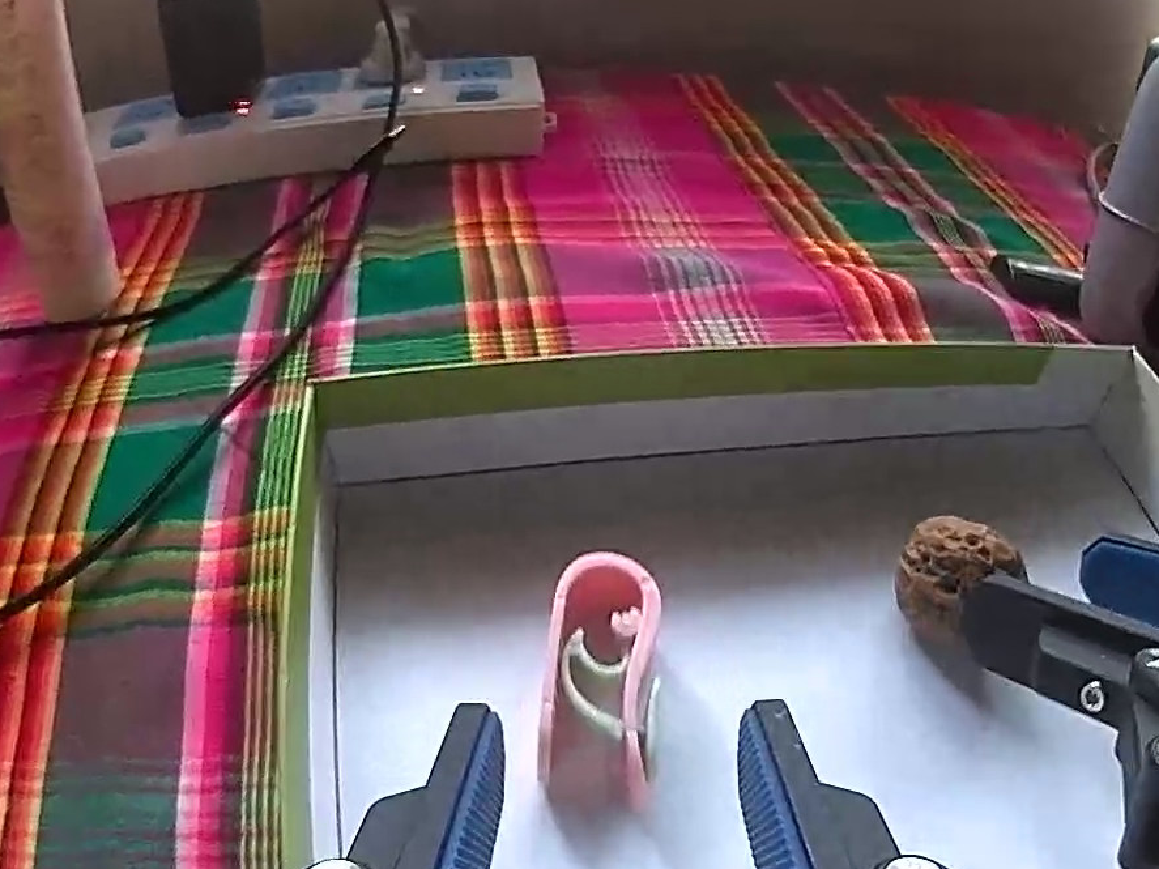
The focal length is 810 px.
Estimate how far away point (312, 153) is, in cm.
30.7
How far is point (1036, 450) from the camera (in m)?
0.229
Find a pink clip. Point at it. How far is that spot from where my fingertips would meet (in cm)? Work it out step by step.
Where the fingertips would meet: at (617, 730), depth ≈ 13.1 cm
Pink clip: at (608, 601), depth ≈ 16.5 cm
Forward = object depth - fingertip depth = 16.5 - 13.1 = 3.4 cm
Right of the fingertips ≈ -0.2 cm
Down from the fingertips ≈ -1.8 cm
Straight-line distance = sqrt(forward^2 + right^2 + down^2) = sqrt(3.4^2 + (-0.2)^2 + (-1.8)^2) = 3.9 cm
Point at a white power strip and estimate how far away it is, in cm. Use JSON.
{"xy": [471, 106], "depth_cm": 31.2}
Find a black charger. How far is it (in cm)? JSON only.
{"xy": [209, 12], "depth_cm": 26.7}
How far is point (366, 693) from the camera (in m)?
0.162
